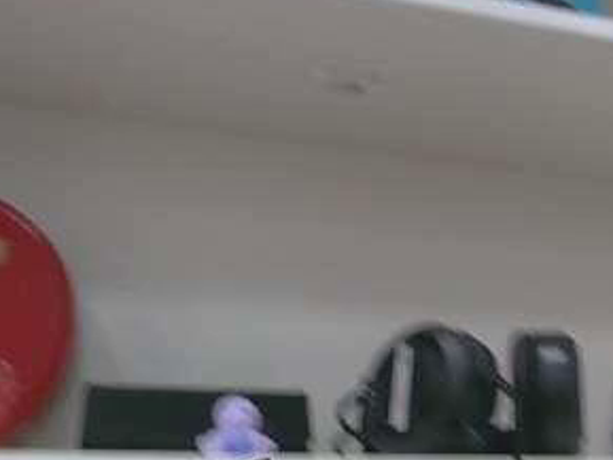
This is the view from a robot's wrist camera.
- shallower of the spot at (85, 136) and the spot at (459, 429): The spot at (459, 429)
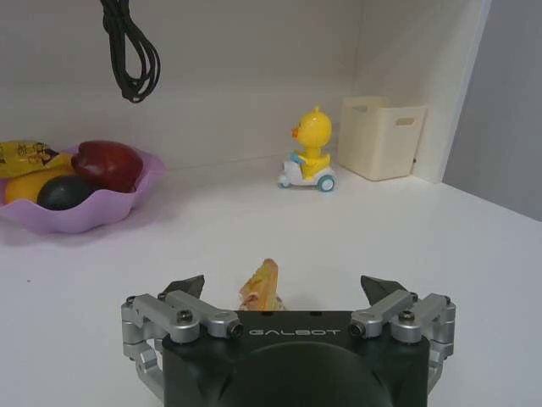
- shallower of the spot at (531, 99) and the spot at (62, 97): The spot at (62, 97)
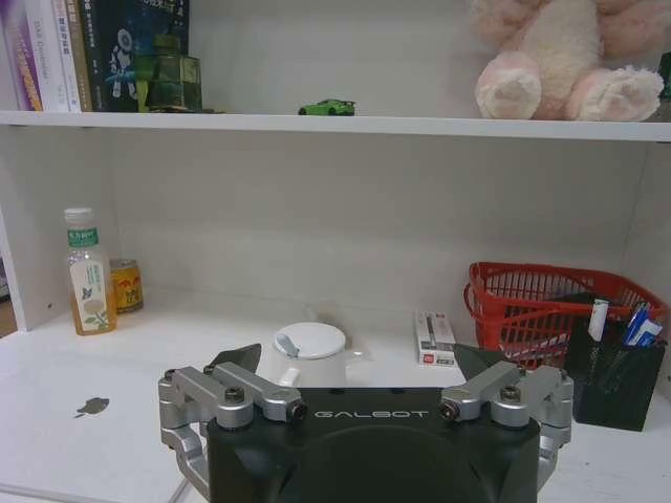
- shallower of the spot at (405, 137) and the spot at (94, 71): The spot at (94, 71)
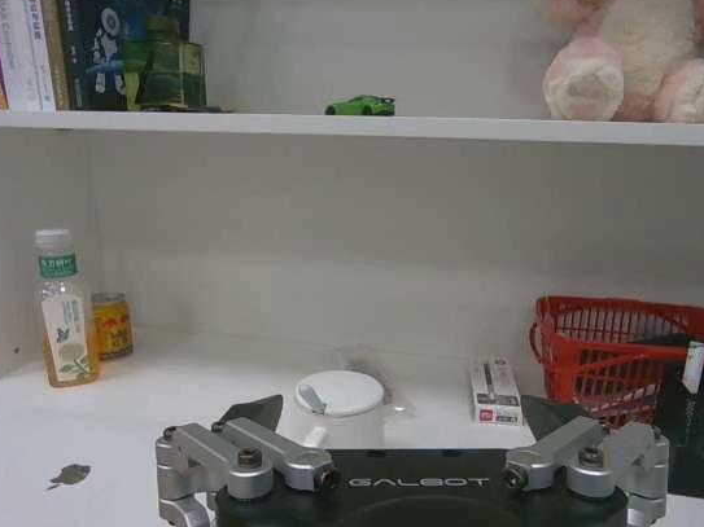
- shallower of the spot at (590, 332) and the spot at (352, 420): The spot at (352, 420)
